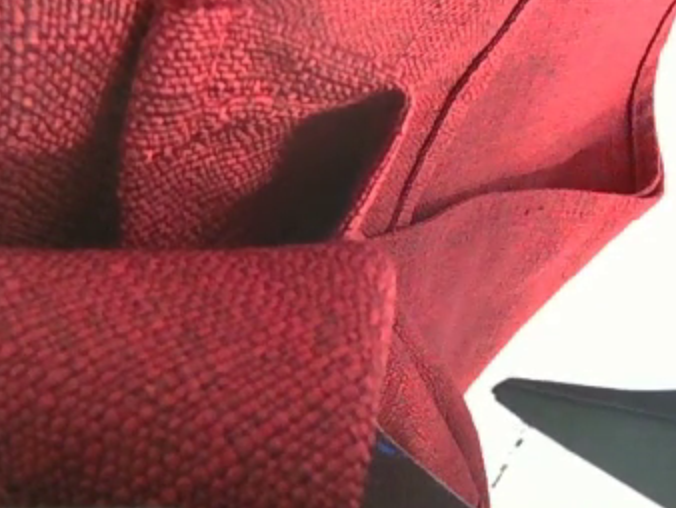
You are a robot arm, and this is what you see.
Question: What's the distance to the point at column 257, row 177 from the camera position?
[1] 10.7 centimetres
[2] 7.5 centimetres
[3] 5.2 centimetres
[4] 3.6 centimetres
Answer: [1] 10.7 centimetres

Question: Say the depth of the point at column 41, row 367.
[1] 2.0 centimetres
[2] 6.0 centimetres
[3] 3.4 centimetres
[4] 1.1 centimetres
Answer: [2] 6.0 centimetres

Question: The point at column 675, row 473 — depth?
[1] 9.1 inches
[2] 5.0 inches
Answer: [1] 9.1 inches

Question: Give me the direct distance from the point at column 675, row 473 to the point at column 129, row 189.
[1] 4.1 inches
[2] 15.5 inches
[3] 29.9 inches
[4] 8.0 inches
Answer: [4] 8.0 inches

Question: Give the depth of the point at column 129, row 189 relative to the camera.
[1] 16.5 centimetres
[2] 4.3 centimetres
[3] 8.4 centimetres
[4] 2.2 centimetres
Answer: [3] 8.4 centimetres

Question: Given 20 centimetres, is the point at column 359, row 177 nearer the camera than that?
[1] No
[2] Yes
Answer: [2] Yes

